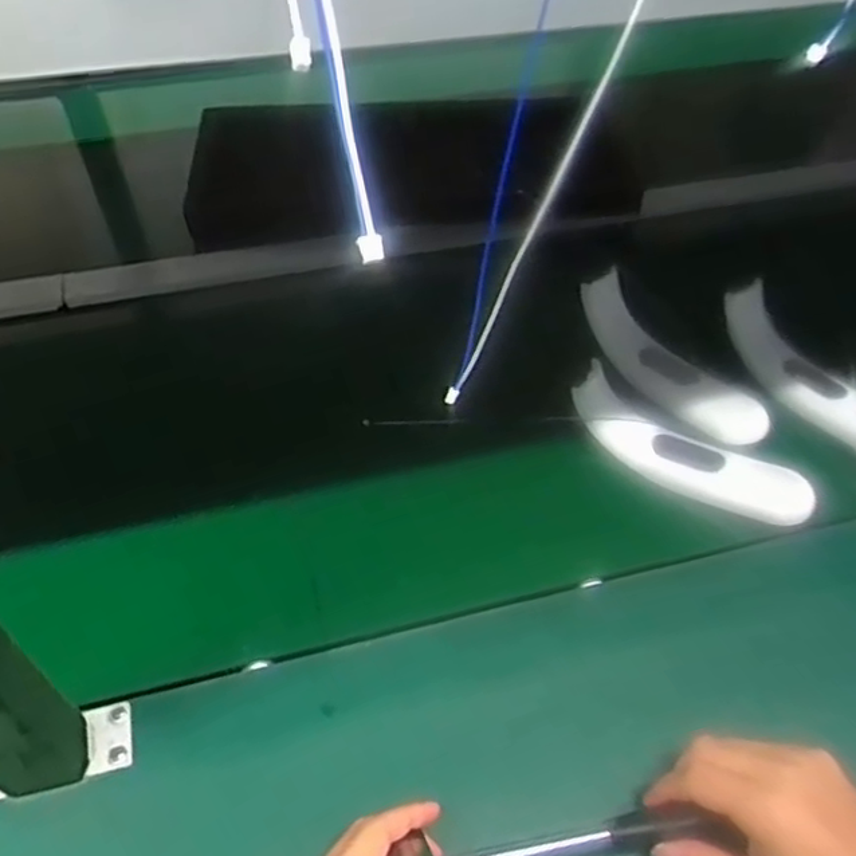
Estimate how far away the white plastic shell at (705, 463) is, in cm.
61.5
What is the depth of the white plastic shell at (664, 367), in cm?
69.0
